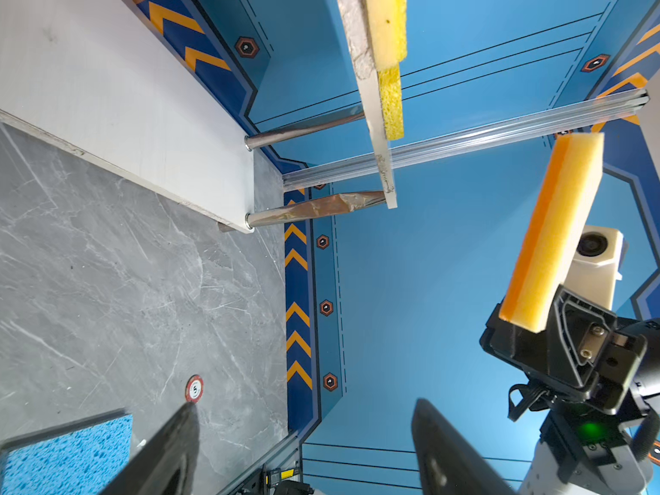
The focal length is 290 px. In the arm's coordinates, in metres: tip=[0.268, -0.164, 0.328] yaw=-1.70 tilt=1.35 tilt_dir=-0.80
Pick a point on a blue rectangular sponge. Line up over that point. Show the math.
Blue rectangular sponge: pixel (52, 474)
Going straight down, the gripper lands: left of the image
Error right in the image ≈ 0.130 m
Error up in the image ≈ -0.063 m
Image right, in the arm's axes = (cos(yaw), sin(yaw)) = (cos(-1.70), sin(-1.70)) = (-0.129, -0.992)
Image up, in the arm's axes = (-sin(yaw), cos(yaw)) = (0.992, -0.129)
Move = error right × image right + error up × image up = 0.130 × (-0.129, -0.992) + (-0.063) × (0.992, -0.129) = (-0.079, -0.121) m
New position = tip + move = (0.268, -0.164) + (-0.079, -0.121) = (0.189, -0.285) m
Distance to move = √((-0.079)² + (-0.121)²) = 0.145 m
Lined up already (within 0.02 m)? 0.145 ≥ 0.02, so no
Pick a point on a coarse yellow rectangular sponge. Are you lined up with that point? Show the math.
Coarse yellow rectangular sponge: pixel (576, 165)
Going straight down, the gripper lands: left of the image
Error right in the image ≈ 0.084 m
Error up in the image ≈ 0.120 m
Image right, in the arm's axes = (cos(yaw), sin(yaw)) = (cos(-1.70), sin(-1.70)) = (-0.129, -0.992)
Image up, in the arm's axes = (-sin(yaw), cos(yaw)) = (0.992, -0.129)
Move = error right × image right + error up × image up = 0.084 × (-0.129, -0.992) + 0.120 × (0.992, -0.129) = (0.108, -0.099) m
New position = tip + move = (0.268, -0.164) + (0.108, -0.099) = (0.376, -0.263) m
Distance to move = √(0.108² + (-0.099)²) = 0.147 m
Lined up (within 0.02 m)? 0.147 ≥ 0.02, so no
